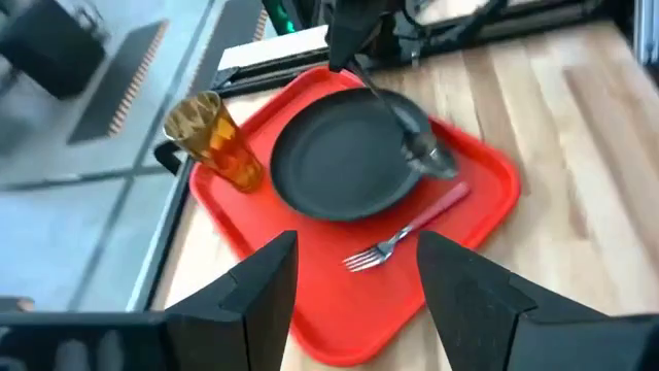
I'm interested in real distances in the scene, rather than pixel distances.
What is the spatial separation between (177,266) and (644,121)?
2.286ft

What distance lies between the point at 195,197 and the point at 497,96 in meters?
0.523

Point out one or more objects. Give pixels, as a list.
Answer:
- red-handled fork [413, 229]
- dark spoon [430, 156]

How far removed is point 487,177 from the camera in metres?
0.452

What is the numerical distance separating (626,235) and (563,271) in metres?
0.081

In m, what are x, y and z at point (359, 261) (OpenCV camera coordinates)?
(0.037, 0.097, 0.443)

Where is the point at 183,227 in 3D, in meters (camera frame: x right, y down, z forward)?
(-0.255, 0.067, 0.573)

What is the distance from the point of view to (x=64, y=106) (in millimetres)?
3028

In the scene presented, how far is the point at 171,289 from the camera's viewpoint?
1.684 ft

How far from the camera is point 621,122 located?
1.443 ft

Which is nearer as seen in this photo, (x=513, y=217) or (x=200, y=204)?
(x=513, y=217)

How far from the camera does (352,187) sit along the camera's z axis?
0.498 m

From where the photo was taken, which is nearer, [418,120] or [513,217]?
[513,217]

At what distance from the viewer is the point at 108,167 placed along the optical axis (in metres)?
2.304

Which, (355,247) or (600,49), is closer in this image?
(355,247)

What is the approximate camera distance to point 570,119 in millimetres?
464

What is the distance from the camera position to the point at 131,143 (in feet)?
7.800

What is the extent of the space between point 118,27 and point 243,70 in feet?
12.842
